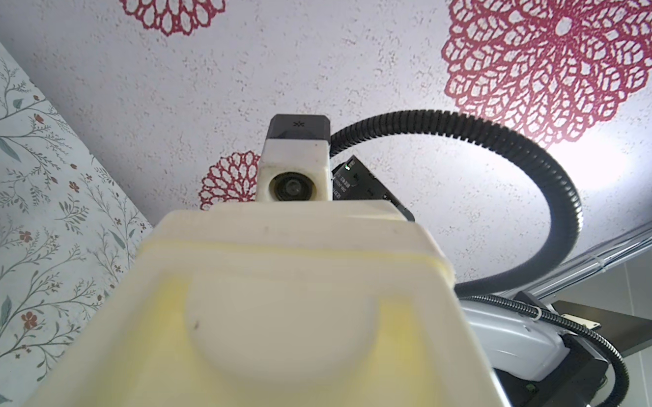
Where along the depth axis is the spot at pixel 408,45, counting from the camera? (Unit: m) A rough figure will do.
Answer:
Around 0.58 m.
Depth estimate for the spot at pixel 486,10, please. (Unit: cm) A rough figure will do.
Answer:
The spot at pixel 486,10 sits about 59 cm away.
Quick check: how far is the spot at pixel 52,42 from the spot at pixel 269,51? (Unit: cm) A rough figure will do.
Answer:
34 cm or so.
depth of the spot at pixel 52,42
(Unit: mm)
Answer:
The camera is 463 mm from the spot at pixel 52,42.
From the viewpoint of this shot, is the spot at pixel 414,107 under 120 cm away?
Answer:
yes
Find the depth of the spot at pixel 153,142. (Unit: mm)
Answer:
550 mm or so.
